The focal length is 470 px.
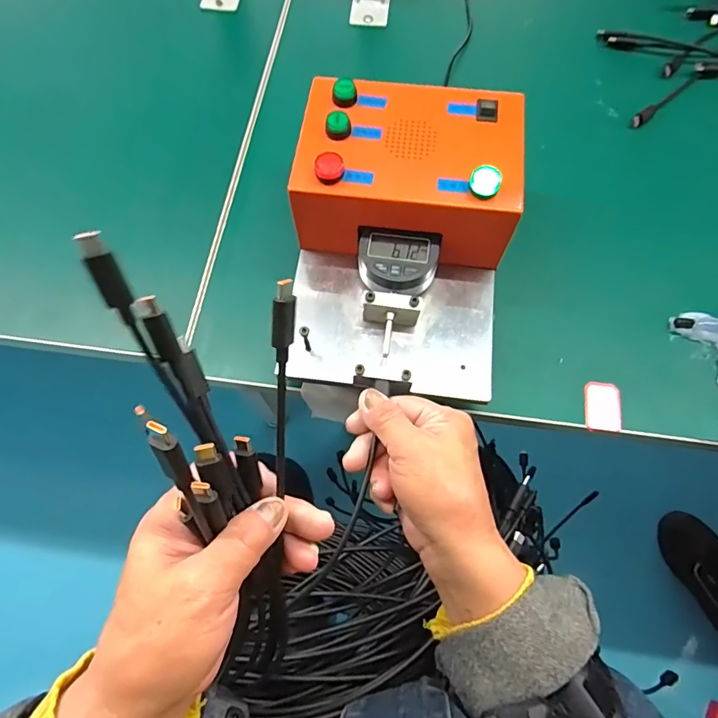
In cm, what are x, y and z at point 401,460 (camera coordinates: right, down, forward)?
(2.4, 5.7, 26.1)

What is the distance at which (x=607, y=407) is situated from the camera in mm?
338

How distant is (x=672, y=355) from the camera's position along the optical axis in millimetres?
356

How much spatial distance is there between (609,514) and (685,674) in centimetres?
35.4

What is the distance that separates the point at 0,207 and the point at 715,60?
126.5cm

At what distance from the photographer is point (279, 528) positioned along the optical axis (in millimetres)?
215

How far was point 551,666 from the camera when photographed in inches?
9.08

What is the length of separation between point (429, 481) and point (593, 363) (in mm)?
210

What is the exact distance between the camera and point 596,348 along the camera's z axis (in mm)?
384

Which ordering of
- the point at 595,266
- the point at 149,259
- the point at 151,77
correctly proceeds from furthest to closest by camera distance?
the point at 149,259, the point at 151,77, the point at 595,266

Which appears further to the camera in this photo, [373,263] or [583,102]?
[583,102]

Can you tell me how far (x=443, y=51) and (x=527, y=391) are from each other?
0.355 m

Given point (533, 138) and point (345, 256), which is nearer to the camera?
point (345, 256)

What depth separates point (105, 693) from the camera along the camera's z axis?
0.597 ft

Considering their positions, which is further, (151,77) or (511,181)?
(151,77)

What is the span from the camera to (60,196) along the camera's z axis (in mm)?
1057

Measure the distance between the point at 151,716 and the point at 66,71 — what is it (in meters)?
1.067

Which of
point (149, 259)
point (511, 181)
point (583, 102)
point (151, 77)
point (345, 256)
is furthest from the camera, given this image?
point (149, 259)

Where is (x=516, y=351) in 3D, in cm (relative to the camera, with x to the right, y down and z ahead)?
(13.9, -0.7, 41.7)

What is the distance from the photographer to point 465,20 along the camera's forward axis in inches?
19.43

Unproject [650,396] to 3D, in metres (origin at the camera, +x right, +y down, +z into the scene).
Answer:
(0.220, 0.028, 0.354)

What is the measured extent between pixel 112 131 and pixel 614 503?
1324mm

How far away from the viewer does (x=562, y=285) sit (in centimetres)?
40.9
